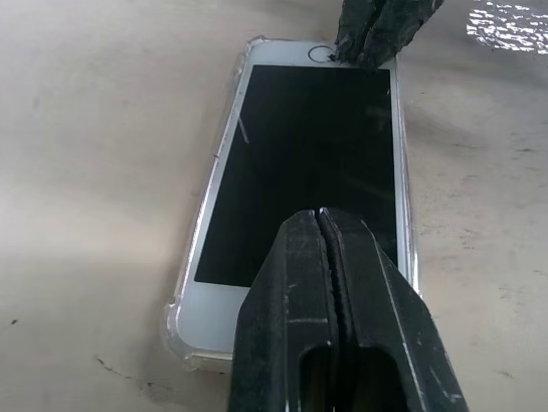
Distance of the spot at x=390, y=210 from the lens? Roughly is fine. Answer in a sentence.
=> From where the picture was taken, the spot at x=390, y=210 is about 116 mm away.
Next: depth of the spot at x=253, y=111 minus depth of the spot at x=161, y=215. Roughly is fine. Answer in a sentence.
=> Seen from the camera, the spot at x=253, y=111 lies further off than the spot at x=161, y=215 by about 25 mm.
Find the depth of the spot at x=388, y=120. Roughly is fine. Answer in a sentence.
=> The estimated depth of the spot at x=388, y=120 from the camera is 132 mm.
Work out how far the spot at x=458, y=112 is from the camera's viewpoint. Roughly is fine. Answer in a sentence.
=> The camera depth at the spot at x=458, y=112 is 143 mm.
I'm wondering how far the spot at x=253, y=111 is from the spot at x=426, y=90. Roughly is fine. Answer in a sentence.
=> The straight-line distance between the spot at x=426, y=90 and the spot at x=253, y=111 is 67 mm.
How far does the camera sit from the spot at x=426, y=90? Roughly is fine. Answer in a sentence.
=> The spot at x=426, y=90 lies at roughly 149 mm from the camera.
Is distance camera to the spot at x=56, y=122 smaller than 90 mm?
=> no
